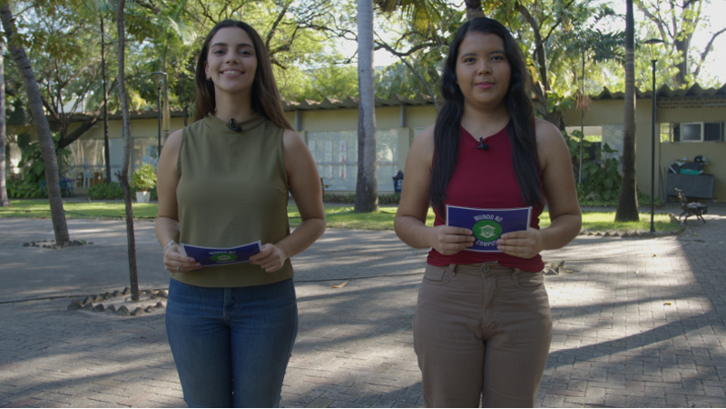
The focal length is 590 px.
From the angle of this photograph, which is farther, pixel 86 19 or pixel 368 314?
pixel 86 19

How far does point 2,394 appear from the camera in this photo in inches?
152

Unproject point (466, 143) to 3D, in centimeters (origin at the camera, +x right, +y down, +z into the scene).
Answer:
(39, -23, 220)

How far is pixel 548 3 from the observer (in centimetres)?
2266

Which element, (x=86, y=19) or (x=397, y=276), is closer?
(x=397, y=276)

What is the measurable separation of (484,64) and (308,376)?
9.17ft

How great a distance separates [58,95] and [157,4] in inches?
420

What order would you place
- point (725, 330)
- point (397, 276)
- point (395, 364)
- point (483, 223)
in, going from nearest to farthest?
point (483, 223) < point (395, 364) < point (725, 330) < point (397, 276)

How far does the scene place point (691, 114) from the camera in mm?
20656

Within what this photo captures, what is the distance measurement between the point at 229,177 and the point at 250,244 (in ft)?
1.02

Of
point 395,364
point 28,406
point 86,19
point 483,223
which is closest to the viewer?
point 483,223

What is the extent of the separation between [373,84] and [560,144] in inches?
571

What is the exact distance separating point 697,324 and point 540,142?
4.31 meters

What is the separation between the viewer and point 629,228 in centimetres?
1255

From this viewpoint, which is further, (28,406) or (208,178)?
(28,406)

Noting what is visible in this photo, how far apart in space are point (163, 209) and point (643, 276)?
7.13 metres

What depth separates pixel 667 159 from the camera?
2114cm

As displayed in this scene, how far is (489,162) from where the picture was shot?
85.0 inches

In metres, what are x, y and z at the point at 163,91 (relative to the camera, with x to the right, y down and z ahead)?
(-8.34, -4.73, 24.69)

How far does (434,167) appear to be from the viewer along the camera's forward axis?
222cm

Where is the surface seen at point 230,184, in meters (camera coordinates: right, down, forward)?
(-0.50, -0.08, 2.21)

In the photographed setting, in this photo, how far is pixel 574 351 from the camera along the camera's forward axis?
186 inches

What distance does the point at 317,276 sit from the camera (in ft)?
26.6
